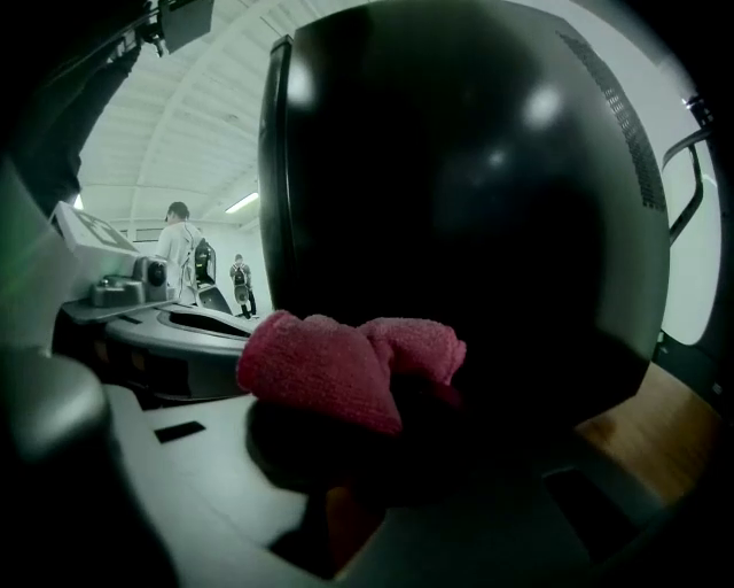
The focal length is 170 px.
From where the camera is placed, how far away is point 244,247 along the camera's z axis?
424.2cm

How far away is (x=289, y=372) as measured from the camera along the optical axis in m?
0.062

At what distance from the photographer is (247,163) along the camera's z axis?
2.179 m

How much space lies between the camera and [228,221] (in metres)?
3.826

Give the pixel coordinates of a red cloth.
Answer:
[345, 369]

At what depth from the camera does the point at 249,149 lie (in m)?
1.891

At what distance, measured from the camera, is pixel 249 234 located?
4.414 metres

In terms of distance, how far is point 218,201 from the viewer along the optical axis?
2695 mm
